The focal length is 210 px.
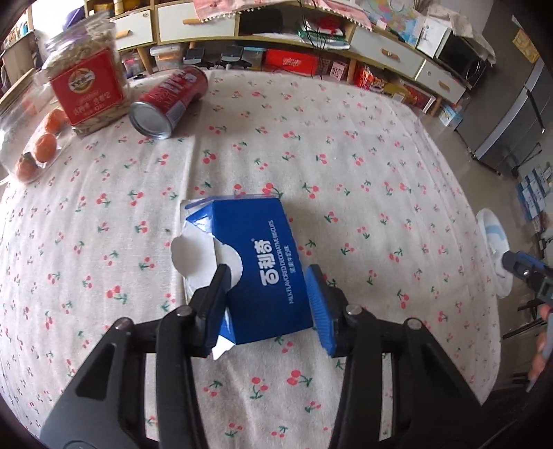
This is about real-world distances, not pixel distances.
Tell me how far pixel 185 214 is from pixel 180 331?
92mm

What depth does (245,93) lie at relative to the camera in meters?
0.243

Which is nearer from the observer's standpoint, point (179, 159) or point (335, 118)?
point (179, 159)

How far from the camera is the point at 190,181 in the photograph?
0.551 ft

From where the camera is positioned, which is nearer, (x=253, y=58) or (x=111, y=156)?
(x=111, y=156)

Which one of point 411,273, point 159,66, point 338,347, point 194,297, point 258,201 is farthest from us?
point 159,66

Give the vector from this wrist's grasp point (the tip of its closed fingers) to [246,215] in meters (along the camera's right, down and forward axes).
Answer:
(-0.013, -0.036, 0.001)

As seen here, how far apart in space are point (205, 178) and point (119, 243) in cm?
9.0

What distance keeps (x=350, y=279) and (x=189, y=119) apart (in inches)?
8.70

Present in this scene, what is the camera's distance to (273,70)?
90.5cm

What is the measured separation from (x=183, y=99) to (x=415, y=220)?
26.4cm

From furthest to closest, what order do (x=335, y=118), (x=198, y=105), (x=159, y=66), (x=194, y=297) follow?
(x=159, y=66), (x=335, y=118), (x=198, y=105), (x=194, y=297)

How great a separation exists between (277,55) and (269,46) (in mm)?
64

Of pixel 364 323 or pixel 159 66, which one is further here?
pixel 159 66

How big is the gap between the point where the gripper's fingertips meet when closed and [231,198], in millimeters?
52

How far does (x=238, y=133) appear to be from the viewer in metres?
0.206

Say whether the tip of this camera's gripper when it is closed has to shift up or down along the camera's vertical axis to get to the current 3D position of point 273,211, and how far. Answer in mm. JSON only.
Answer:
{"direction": "up", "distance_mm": 38}

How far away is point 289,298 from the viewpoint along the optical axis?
0.111 m

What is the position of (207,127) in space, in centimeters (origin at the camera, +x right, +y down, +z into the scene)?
(-6.2, -9.3, 20.1)

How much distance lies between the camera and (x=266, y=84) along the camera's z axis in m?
0.260

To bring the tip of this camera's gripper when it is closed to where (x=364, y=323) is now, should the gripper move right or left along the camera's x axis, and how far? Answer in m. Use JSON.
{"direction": "right", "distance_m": 0.036}

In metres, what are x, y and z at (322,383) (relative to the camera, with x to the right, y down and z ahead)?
(0.039, 0.119, 0.114)

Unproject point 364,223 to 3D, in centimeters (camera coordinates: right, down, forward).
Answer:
(8.8, 0.6, 17.9)

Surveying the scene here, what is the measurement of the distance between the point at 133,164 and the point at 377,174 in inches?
9.95

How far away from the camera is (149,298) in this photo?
123mm

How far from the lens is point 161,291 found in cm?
12.6

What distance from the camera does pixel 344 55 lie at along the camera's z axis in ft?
2.603
